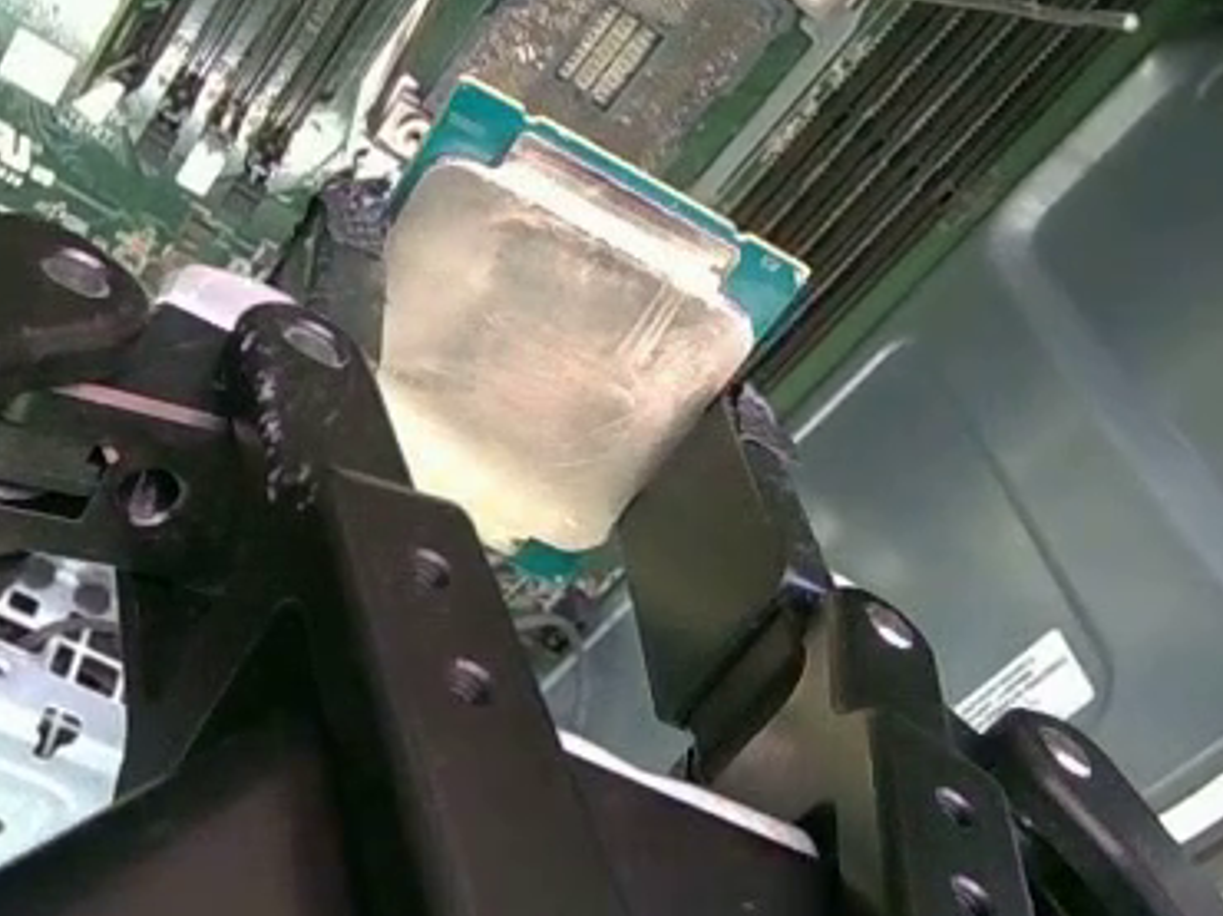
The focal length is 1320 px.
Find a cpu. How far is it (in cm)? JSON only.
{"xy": [566, 312], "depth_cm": 14.2}
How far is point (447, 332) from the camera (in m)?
0.144
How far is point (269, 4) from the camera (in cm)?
25.8
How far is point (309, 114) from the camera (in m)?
0.272
